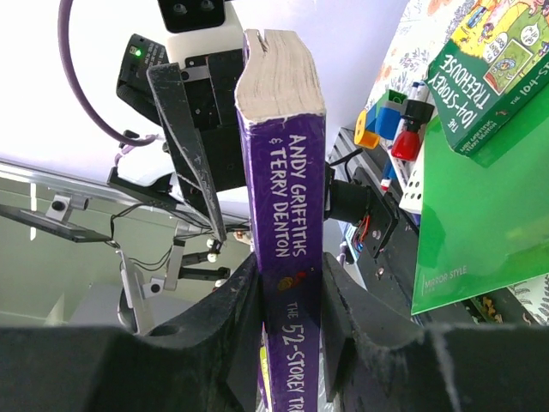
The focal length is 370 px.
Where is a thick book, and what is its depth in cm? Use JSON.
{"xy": [279, 100], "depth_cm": 9.3}
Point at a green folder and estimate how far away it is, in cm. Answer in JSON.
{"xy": [539, 205], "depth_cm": 26.6}
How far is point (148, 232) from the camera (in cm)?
258.9
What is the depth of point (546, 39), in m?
0.283
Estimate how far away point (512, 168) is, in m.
0.307
